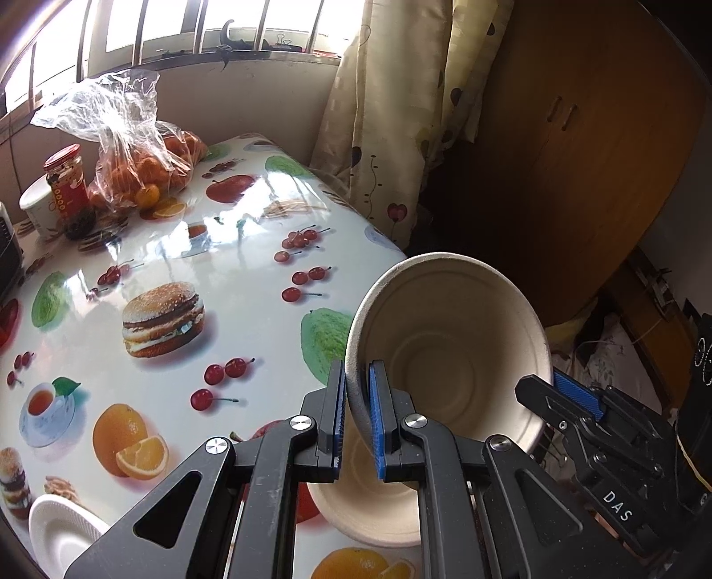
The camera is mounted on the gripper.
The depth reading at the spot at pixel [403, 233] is fifty-nine centimetres.
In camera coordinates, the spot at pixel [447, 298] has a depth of sixteen centimetres.
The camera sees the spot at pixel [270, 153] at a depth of forty-six centimetres.
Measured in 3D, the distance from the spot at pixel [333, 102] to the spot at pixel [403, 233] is thirty-nine centimetres.
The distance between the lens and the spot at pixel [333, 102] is fifty-six centimetres.
